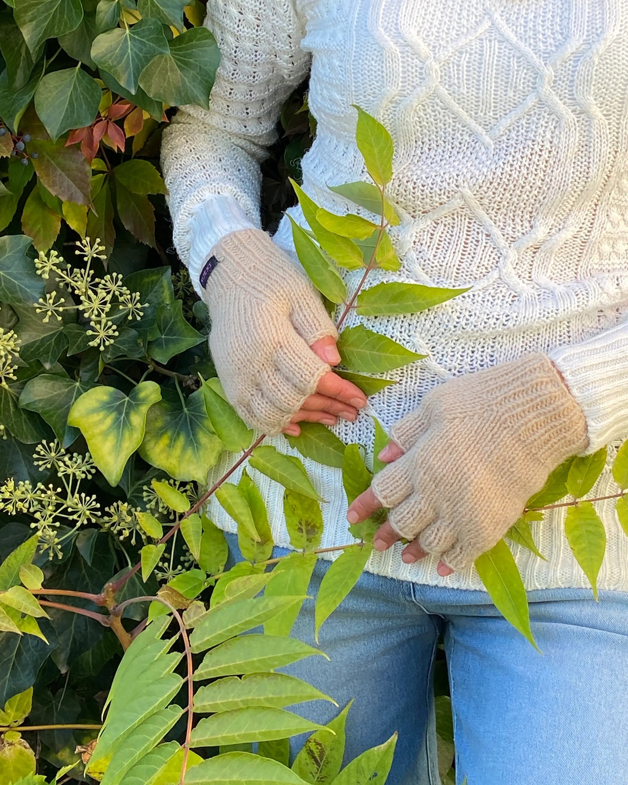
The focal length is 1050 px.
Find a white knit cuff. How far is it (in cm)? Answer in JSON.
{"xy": [212, 230], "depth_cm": 90.1}
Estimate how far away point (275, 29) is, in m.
0.89
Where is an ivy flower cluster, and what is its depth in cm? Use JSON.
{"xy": [88, 292], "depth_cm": 87.6}
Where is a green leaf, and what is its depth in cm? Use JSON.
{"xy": [250, 727], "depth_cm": 63.8}
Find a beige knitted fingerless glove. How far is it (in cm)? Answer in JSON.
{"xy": [479, 455], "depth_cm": 76.7}
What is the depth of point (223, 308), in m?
0.84
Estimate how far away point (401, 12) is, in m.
0.79
